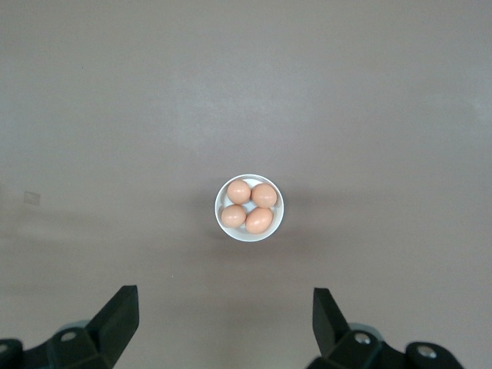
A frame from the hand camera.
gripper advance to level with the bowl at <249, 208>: 14.9 inches
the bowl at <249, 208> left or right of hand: right
